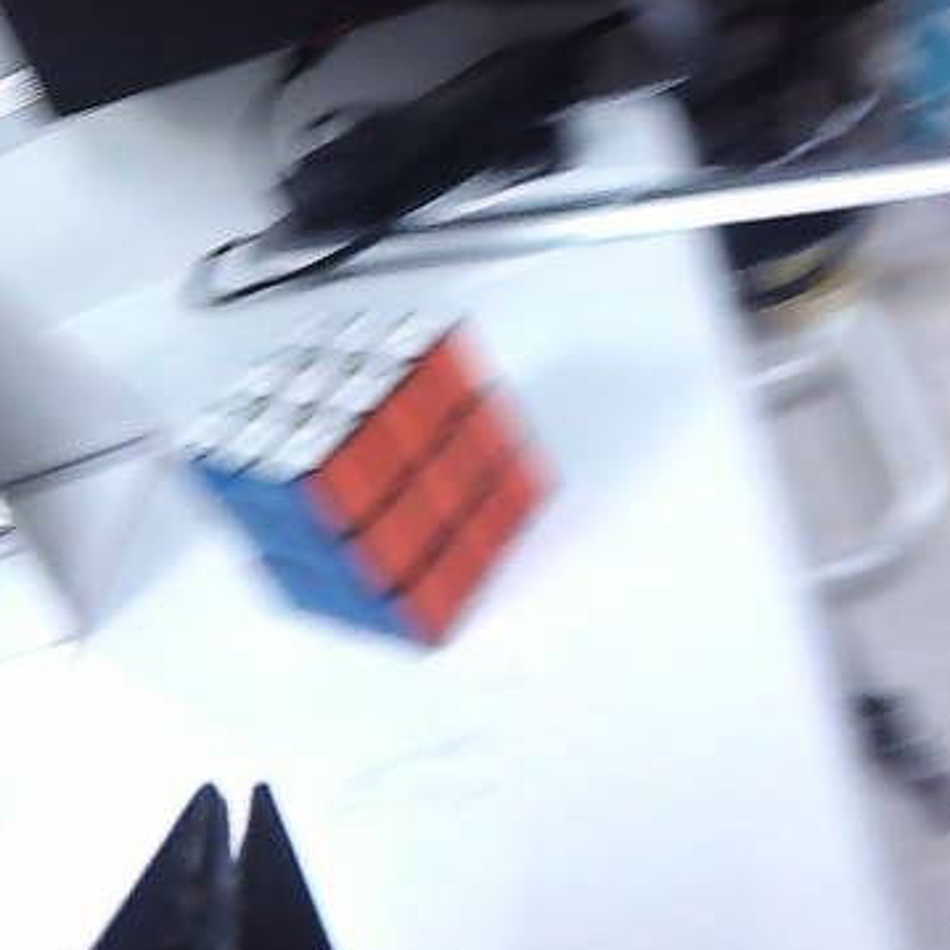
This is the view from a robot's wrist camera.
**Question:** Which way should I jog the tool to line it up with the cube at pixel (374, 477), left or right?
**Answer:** Right, I think.

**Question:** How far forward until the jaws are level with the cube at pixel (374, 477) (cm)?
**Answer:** About 14.5cm.

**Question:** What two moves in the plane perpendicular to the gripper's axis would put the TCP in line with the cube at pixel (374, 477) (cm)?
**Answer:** You'd move 1.2cm right and 8.3cm down.

